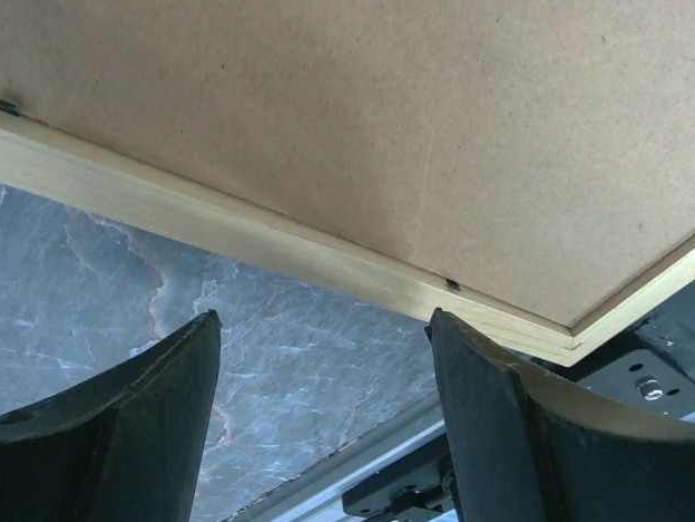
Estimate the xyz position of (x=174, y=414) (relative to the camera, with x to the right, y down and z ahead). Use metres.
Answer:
(-0.037, 0.033, 0.102)

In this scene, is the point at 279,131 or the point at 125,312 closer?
the point at 279,131

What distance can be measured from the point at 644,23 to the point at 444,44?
47 millimetres

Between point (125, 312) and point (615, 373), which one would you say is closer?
point (125, 312)

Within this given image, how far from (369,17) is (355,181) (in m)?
0.042

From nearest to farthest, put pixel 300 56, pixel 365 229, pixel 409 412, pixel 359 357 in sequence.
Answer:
pixel 300 56, pixel 365 229, pixel 359 357, pixel 409 412

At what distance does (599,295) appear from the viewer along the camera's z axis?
6.97 inches

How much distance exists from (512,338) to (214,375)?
0.110 metres

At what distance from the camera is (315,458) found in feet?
0.872

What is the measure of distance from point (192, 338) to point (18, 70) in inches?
2.77

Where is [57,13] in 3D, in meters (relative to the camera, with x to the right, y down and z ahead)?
(-0.059, -0.050, 0.095)

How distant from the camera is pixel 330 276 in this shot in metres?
0.148

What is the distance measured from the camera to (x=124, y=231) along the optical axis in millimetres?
144

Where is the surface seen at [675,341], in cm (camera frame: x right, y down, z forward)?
(14.8, 3.7, 22.0)

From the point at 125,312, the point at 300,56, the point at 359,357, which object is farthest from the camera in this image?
the point at 359,357

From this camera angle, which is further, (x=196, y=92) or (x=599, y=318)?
(x=599, y=318)

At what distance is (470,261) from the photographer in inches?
6.23

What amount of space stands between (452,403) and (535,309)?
7.0 cm

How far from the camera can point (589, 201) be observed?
0.481 ft

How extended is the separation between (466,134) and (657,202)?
0.070m

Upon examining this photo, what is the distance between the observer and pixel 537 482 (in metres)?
0.076

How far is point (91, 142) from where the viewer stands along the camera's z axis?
0.115m

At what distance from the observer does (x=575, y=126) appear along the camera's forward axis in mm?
128
